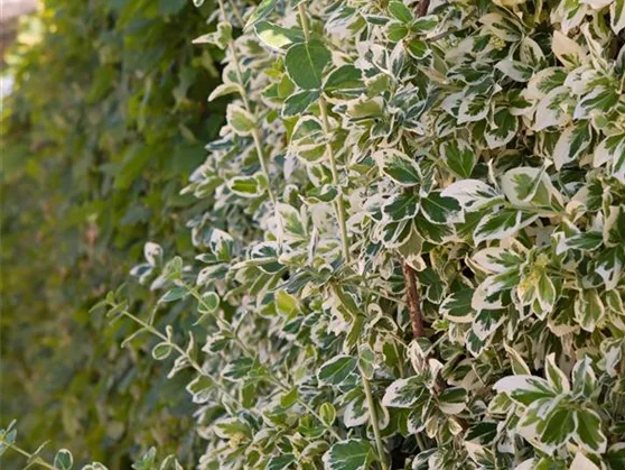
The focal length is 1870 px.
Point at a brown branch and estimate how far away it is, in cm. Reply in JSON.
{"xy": [413, 302], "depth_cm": 126.6}
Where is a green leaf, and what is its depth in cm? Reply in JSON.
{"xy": [525, 388], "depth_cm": 112.2}
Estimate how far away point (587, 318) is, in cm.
113.7
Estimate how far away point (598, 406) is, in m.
1.14
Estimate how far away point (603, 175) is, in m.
1.14
